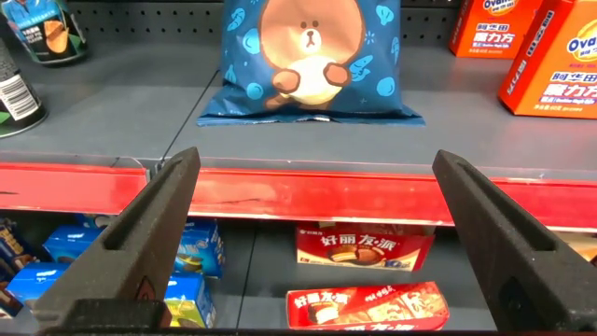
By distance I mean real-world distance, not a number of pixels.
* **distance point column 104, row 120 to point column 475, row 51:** 48.1 centimetres
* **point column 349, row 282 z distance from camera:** 60.6 centimetres
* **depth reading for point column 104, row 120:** 30.0 centimetres
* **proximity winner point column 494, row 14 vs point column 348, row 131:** Point column 348, row 131
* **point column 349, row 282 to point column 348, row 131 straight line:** 41.9 centimetres
